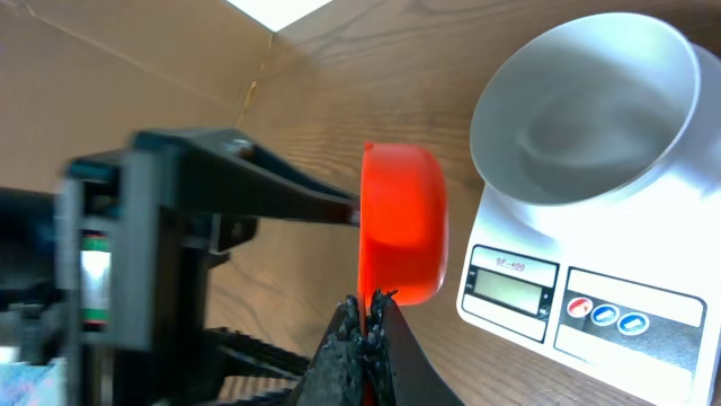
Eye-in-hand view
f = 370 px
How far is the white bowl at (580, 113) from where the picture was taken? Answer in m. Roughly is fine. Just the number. 0.25
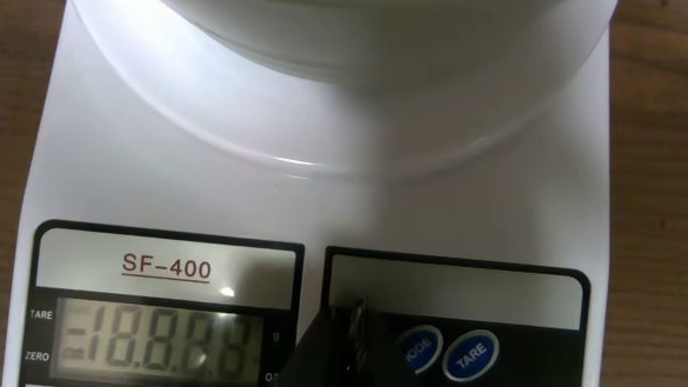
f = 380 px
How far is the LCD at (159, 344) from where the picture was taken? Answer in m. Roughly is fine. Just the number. 0.10
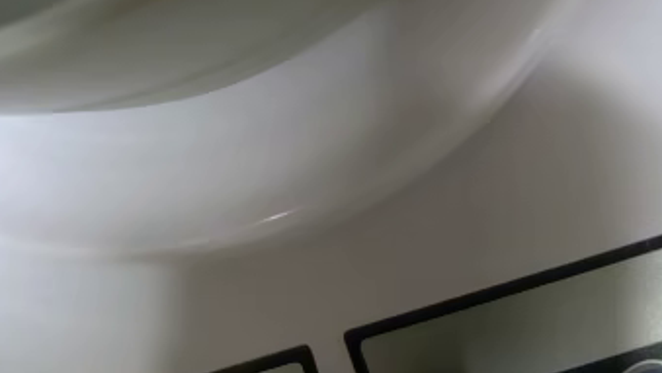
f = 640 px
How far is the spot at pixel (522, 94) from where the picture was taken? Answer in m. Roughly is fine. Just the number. 0.09
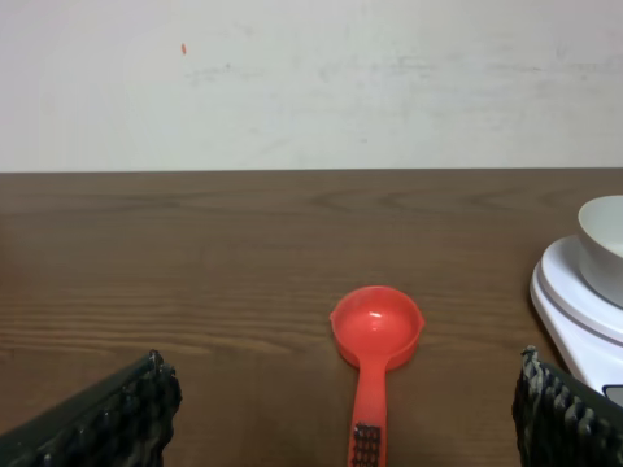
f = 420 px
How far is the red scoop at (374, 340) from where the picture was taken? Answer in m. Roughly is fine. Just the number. 0.31
